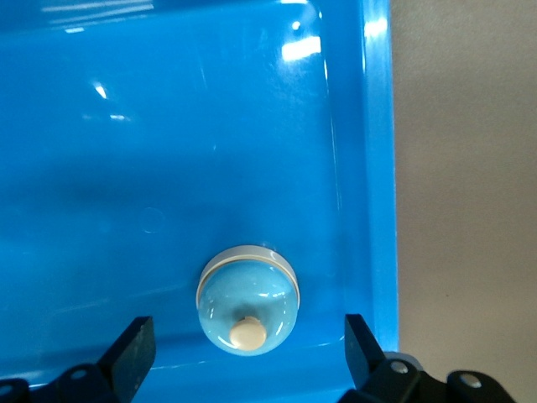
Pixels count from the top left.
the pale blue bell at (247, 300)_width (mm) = 60
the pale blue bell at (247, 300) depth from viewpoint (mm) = 174
